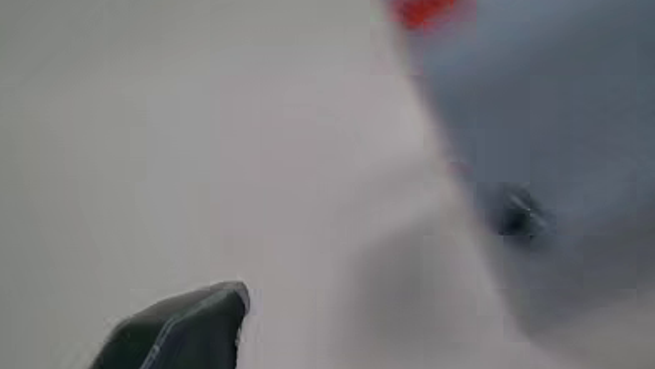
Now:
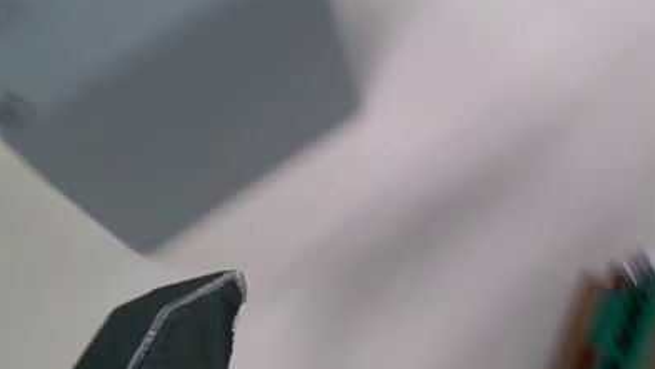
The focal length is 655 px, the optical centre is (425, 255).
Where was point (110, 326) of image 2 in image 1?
on the gripper
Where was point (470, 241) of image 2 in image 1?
out of view
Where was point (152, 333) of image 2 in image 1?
on the gripper
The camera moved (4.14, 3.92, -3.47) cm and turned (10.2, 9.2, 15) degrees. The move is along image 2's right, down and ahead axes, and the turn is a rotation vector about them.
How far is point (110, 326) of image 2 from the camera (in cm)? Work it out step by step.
Match in image 1: it moves with the camera, so can't triangulate
Depth by eye ≈ 7.3 cm
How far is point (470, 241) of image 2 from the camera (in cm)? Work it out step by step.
Match in image 1: out of view, so can't triangulate
Depth by eye ≈ 15.7 cm
